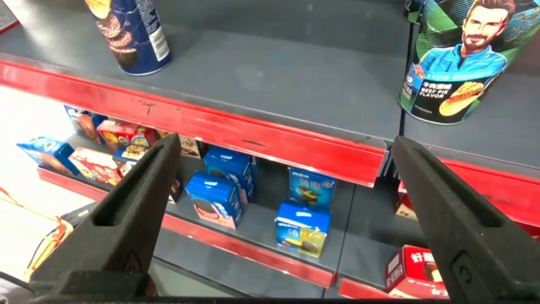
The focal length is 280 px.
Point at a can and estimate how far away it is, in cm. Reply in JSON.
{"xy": [126, 18], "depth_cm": 28.0}
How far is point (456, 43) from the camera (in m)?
0.20
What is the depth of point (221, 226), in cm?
60.1
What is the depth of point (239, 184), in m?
0.58
